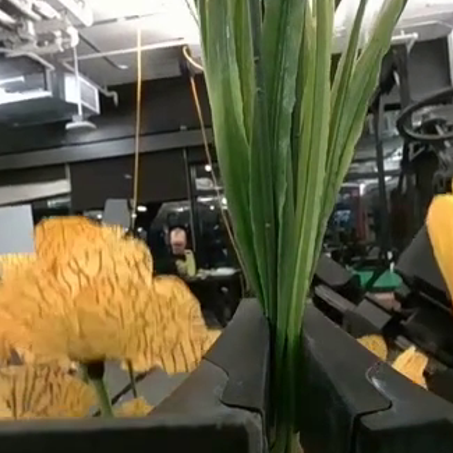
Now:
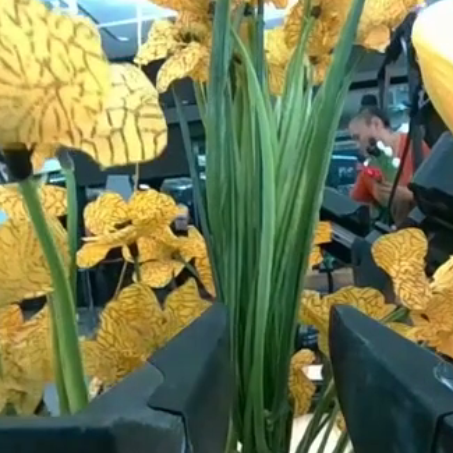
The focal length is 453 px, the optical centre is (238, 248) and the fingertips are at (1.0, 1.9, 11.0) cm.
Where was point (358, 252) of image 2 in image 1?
[351, 321]
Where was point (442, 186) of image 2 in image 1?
[422, 275]
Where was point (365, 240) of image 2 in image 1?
[357, 310]
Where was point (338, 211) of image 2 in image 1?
[332, 281]
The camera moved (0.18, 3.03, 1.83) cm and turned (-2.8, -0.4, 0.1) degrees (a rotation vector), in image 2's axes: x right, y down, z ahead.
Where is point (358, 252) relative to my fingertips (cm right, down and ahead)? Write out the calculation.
Match in image 1: (351, 321)
Lens distortion: small
Corrected for the turn = (351, 321) rotated by (2.8, 0.4, -0.1) degrees = (354, 298)
Disparity in y = 298 - 252 = 46 px
Pixels from centre = 298 - 248 = 50 px
Depth = (focal length * move down - pixels from centre * move ahead) / disparity = (453 * 3.03 - 50 * 1.83) / 46 = (1372.59 - 91.5) / 46 = 1281.09 / 46 = 27.8 cm
Right of the camera = (x - centre x) * depth / focal length = (358 - 238) * 27.8 / 453 = 7.4 cm
Down from the camera = (y - centre y) * depth / focal length = (252 - 248) * 27.8 / 453 = 0.2 cm
From the fingertips = (right, down, depth) - fingertips = (7.4, 0.2, 27.8) - (1.0, 1.9, 11.0) = (6.4, -1.7, 16.8) cm
Between the fingers? no
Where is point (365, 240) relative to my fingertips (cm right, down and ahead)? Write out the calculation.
Match in image 1: (357, 310)
Lens distortion: small
Corrected for the turn = (357, 310) rotated by (2.8, 0.4, -0.1) degrees = (360, 287)
Disparity in y = 287 - 240 = 47 px
Pixels from centre = 287 - 248 = 39 px
Depth = (focal length * move down - pixels from centre * move ahead) / disparity = (453 * 3.03 - 39 * 1.83) / 47 = (1372.59 - 71.37) / 47 = 1301.22 / 47 = 27.7 cm
Right of the camera = (x - centre x) * depth / focal length = (365 - 238) * 27.7 / 453 = 7.8 cm
Down from the camera = (y - centre y) * depth / focal length = (240 - 248) * 27.7 / 453 = -0.5 cm
From the fingertips = (right, down, depth) - fingertips = (7.8, -0.5, 27.7) - (1.0, 1.9, 11.0) = (6.8, -2.4, 16.7) cm
Between the fingers? no
